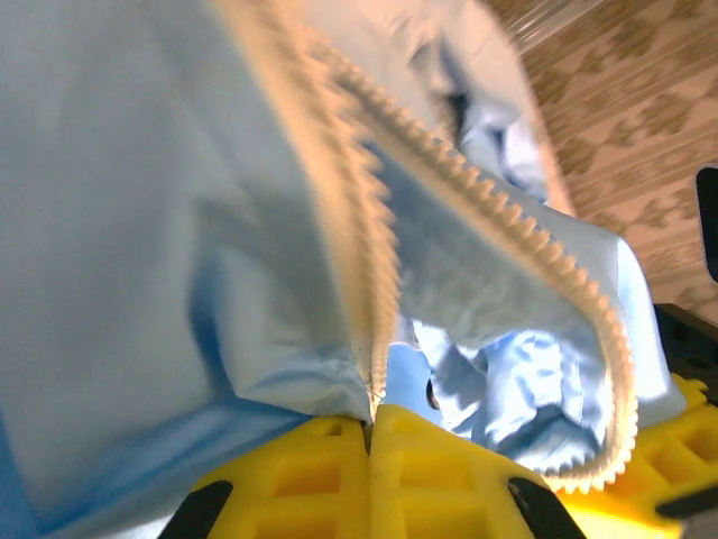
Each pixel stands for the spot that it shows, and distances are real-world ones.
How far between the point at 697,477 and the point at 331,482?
9.0 cm

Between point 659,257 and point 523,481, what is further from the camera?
point 659,257

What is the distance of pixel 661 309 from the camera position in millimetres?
159

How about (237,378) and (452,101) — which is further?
(452,101)

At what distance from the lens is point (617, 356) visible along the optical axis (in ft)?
0.294

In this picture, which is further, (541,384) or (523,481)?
(541,384)

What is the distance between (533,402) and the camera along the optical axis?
110 millimetres

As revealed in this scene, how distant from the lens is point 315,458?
7.1 cm

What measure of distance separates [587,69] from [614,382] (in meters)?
0.806

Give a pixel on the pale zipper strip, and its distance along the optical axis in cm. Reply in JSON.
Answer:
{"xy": [376, 337], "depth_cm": 8.6}

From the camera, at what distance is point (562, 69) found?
0.763m

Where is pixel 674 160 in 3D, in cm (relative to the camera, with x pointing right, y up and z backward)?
(46.2, 16.3, -64.0)

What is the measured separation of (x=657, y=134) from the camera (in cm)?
65.7

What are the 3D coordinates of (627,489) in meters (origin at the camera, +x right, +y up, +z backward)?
(0.064, -0.053, -0.105)

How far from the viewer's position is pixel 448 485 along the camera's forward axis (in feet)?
0.232

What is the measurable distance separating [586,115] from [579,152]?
0.063 metres

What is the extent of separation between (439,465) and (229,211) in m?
0.059

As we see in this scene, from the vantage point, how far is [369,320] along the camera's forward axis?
0.278 feet
